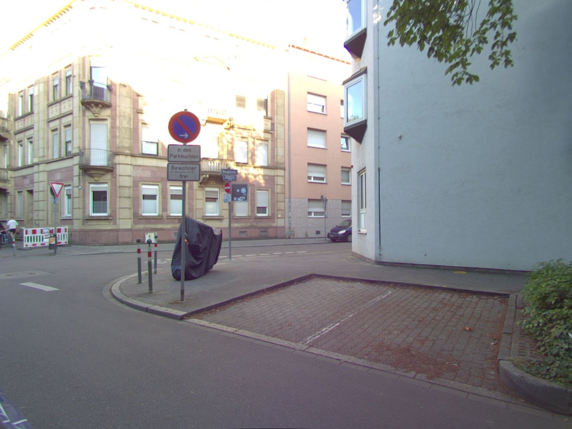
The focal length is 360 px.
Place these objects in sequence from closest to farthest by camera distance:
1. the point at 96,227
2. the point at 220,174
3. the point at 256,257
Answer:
the point at 220,174 → the point at 256,257 → the point at 96,227

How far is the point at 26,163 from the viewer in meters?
24.3

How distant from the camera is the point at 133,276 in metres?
9.70

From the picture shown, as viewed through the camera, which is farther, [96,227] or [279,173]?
[279,173]

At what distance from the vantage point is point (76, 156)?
1998cm

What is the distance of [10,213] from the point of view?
25363 millimetres

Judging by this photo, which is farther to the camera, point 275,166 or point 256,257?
point 275,166

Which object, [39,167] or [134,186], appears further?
[39,167]

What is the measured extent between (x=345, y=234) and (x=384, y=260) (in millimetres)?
14547

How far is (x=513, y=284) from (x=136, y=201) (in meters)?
18.9

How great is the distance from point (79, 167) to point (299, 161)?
14.9 m

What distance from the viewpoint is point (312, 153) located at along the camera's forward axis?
92.0 feet

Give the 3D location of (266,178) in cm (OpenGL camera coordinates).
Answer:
(-138, 256, -2573)

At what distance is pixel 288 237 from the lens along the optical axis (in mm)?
26586

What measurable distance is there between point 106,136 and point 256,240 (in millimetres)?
11321

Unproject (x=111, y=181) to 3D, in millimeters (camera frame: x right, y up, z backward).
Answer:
(-9876, 1796, -19881)

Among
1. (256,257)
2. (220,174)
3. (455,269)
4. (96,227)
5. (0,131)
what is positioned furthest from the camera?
(0,131)

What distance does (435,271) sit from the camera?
926 cm

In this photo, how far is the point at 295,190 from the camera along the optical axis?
88.6 feet

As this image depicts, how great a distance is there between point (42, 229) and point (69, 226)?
3.34 meters

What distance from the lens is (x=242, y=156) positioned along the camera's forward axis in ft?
81.5

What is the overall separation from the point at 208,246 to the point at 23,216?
73.8 ft

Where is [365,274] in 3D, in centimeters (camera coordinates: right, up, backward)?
(196, -143, -880)
